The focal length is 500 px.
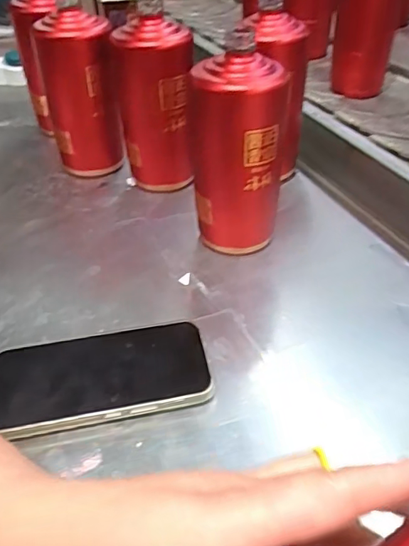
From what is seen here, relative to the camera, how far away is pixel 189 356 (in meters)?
0.371

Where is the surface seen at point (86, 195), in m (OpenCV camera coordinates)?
(-0.135, -0.089, 0.580)

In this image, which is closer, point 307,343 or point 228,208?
point 307,343

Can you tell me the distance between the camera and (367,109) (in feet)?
2.193

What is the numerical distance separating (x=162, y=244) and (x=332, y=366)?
20.9cm

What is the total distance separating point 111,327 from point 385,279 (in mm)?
249

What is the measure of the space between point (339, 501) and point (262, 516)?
0.026m

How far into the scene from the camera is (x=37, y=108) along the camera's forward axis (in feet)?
2.206

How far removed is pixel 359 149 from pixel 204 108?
24.6cm

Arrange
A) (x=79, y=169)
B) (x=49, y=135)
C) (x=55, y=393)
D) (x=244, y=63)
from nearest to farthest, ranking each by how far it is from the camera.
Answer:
(x=55, y=393), (x=244, y=63), (x=79, y=169), (x=49, y=135)

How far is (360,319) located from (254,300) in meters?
0.092

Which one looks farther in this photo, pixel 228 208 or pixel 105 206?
pixel 105 206

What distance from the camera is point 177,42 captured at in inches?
19.39

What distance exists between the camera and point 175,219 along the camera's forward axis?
21.20 inches

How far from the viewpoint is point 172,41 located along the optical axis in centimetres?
49.0

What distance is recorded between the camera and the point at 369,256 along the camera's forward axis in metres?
0.480

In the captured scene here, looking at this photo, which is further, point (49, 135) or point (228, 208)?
point (49, 135)

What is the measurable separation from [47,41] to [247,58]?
0.791ft

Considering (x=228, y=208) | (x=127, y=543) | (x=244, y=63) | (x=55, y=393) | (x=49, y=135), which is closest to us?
(x=127, y=543)

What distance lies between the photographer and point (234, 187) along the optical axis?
43.9cm

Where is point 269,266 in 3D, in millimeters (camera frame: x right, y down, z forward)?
(63, -6, 482)

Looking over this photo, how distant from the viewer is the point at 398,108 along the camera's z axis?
2.205ft

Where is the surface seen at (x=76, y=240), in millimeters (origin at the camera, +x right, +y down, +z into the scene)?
(-130, -34, 514)
